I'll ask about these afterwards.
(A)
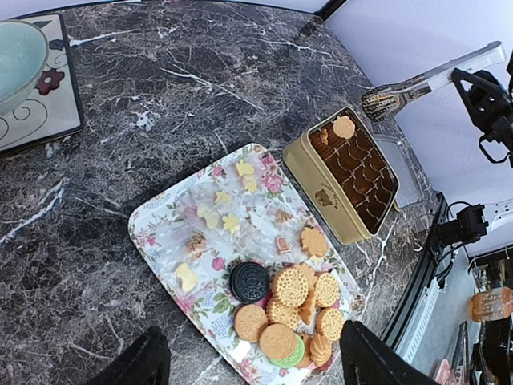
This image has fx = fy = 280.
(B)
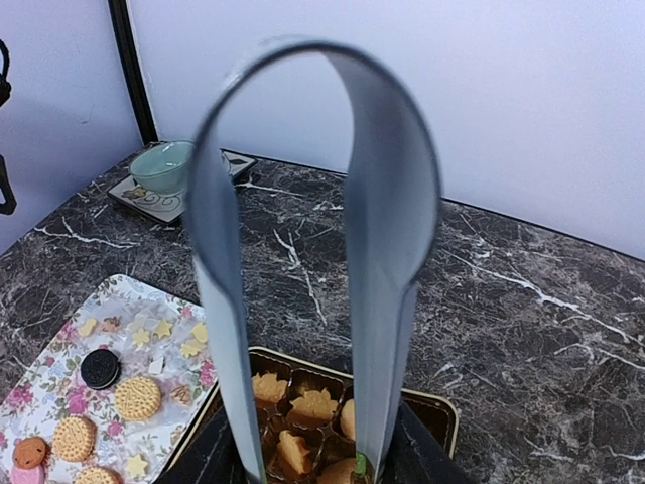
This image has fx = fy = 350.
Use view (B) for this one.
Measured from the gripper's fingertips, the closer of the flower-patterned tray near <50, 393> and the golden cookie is the golden cookie.
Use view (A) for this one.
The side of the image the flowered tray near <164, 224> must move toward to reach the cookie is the right.
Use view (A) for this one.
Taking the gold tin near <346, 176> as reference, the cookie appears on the left side in the photo.
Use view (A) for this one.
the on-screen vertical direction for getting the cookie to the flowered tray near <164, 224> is up
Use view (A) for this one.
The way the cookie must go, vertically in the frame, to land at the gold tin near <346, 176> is up.
